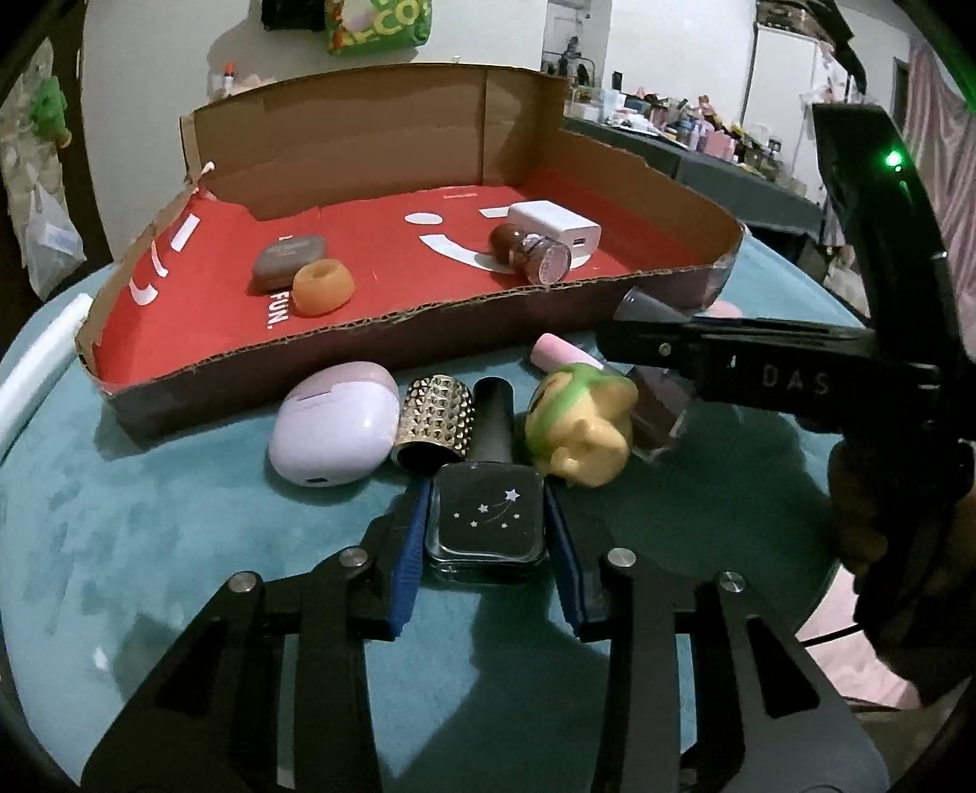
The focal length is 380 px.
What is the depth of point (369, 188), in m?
0.323
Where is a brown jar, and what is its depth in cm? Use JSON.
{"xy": [543, 260], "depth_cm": 20.5}
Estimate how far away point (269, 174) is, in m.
0.269
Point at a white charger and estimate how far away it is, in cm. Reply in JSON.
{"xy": [547, 218], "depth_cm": 24.6}
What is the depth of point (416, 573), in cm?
8.9
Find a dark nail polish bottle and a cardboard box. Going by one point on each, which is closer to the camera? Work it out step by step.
Dark nail polish bottle: pixel (486, 535), depth ≈ 10.1 cm
Cardboard box: pixel (299, 152), depth ≈ 26.8 cm
Comparison: 10.1 < 26.8
Answer: dark nail polish bottle
